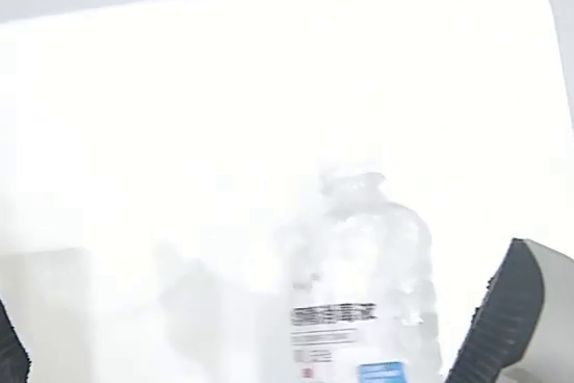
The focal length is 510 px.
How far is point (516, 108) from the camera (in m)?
0.27
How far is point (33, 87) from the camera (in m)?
0.29
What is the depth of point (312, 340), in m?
0.21
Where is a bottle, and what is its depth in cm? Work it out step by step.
Position in the image: (363, 295)
Edge pixels: (295, 362), (438, 349)
Apparent size = √((438 - 295)² + (362 - 349)²) = 144 px
True size ≈ 6.1 cm
Distance from the camera = focal length · true size / apparent size = 510 · 6.1 / 144 = 21.6 cm
